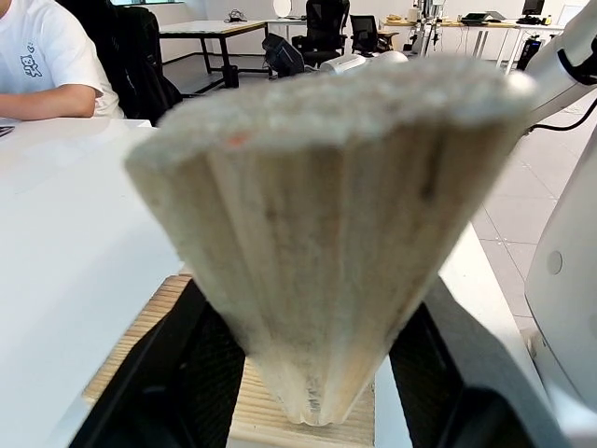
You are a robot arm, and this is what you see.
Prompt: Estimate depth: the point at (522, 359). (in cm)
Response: 26.9 centimeters

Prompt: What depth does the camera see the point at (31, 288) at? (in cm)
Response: 34.0 centimeters

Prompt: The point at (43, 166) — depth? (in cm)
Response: 59.4 centimeters

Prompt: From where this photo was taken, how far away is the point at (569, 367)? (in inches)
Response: 9.1 inches

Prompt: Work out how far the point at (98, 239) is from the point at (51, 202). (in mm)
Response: 173 millimeters

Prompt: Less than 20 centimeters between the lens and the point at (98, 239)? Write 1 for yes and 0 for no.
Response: 0

